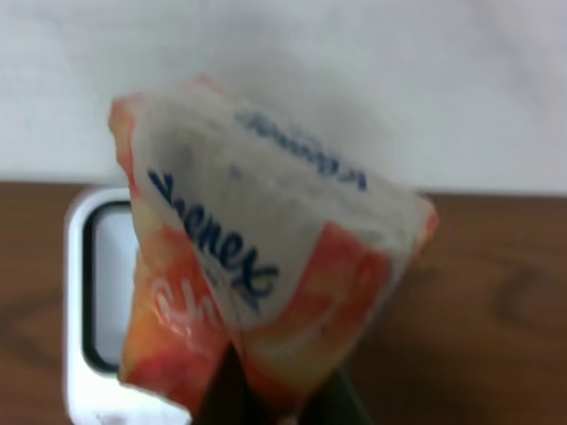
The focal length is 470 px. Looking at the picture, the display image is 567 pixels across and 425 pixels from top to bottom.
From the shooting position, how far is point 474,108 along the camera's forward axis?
385 mm

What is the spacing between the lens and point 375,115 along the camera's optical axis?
0.373 meters

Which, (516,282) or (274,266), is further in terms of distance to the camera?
(516,282)

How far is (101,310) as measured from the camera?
0.214 m

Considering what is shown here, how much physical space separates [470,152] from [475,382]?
0.175 meters

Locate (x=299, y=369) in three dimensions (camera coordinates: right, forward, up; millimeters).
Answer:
(2, 71, -24)

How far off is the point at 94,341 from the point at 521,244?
30.7 centimetres

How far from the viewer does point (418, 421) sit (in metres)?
0.283

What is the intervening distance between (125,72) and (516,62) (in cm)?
32.4

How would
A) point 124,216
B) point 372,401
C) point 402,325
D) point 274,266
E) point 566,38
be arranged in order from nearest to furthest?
point 274,266 < point 124,216 < point 372,401 < point 402,325 < point 566,38

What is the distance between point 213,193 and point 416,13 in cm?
38.3

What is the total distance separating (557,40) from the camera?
1.345ft

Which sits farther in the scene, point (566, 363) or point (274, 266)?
point (566, 363)

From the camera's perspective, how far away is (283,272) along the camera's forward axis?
69 mm

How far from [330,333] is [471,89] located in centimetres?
37.2

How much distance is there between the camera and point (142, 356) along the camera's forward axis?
0.104 meters

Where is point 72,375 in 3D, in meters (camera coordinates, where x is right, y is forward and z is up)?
(-0.095, 0.205, -0.073)

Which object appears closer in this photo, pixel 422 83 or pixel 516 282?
pixel 516 282

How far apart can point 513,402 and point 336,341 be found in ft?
0.935

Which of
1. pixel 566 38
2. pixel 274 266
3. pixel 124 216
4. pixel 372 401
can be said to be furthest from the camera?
pixel 566 38

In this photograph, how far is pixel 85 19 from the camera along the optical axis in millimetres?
362

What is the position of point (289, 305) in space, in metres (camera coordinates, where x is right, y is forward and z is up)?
(0.001, 0.069, -0.014)

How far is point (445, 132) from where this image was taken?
0.376 meters
